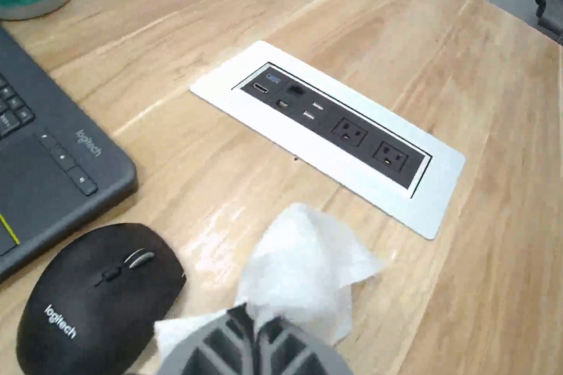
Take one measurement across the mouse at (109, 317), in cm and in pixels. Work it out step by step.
True size ≈ 6.7 cm
Edges: (42, 272), (147, 343)
Apparent size = √((147 - 42)² + (343 - 272)²) = 127 px
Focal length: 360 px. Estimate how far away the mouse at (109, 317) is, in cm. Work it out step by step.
Depth = focal length × true size / apparent size = 360 × 6.7 / 127 = 19.0 cm
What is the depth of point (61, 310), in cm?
17.1
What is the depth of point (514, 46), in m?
0.517
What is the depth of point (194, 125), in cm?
30.4
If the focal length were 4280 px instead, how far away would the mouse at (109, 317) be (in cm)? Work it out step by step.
Depth = focal length × true size / apparent size = 4280 × 6.7 / 127 = 225.8 cm
